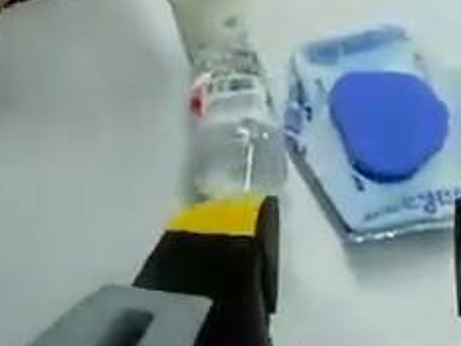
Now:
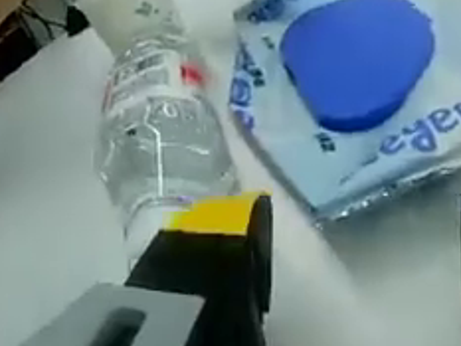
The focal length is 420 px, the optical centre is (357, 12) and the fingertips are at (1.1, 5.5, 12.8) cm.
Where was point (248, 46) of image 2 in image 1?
[304, 83]
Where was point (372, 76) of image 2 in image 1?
[398, 143]
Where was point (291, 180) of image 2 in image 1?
[332, 205]
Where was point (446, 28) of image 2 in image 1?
[458, 128]
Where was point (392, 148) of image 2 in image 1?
[409, 205]
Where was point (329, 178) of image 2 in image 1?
[360, 211]
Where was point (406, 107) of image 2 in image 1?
[420, 177]
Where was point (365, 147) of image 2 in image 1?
[388, 197]
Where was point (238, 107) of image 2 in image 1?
[292, 134]
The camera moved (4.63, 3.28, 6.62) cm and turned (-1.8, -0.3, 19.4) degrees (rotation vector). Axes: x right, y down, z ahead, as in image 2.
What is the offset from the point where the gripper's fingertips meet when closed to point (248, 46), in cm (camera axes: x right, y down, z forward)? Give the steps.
Same point in image 1: (304, 83)
Lens distortion: small
With the camera's turn undone = (304, 83) rotated by (1.8, 0.3, -19.4) degrees = (331, 83)
Parallax in x = 331 − 248 = 83 px
Pixels from centre = 331 − 357 = -26 px
Depth = (focal length × move right − pixels from centre × move ahead) / parallax = (420 × 4.63 − (-26) × 6.62) / 83 = (1944.6 − (-172.12)) / 83 = 2116.72 / 83 = 25.5 cm
Right of the camera ≈ -6.8 cm
Down from the camera ≈ 2.1 cm
From the fingertips = (right, down, depth) − fingertips = (-6.8, 2.1, 25.5) − (1.1, 5.5, 12.8) = (-7.9, -3.4, 12.7) cm
Would the fingertips close on that exact spot? no
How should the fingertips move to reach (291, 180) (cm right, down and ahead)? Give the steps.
Same point in image 1: (332, 205)
Lens distortion: large, but it has little effect on this depth
With the camera's turn undone = (332, 205) rotated by (1.8, 0.3, -19.4) degrees = (397, 187)
Parallax in x = 397 − 291 = 106 px
Pixels from centre = 397 − 357 = 40 px
Depth = (focal length × move right − pixels from centre × move ahead) / parallax = (420 × 4.63 − 40 × 6.62) / 106 = (1944.6 − 264.8) / 106 = 1679.8 / 106 = 15.8 cm
Right of the camera ≈ -2.7 cm
Down from the camera ≈ 6.8 cm
From the fingertips = (right, down, depth) − fingertips = (-2.7, 6.8, 15.8) − (1.1, 5.5, 12.8) = (-3.8, 1.3, 3.0) cm
Would the fingertips close on that exact spot? no
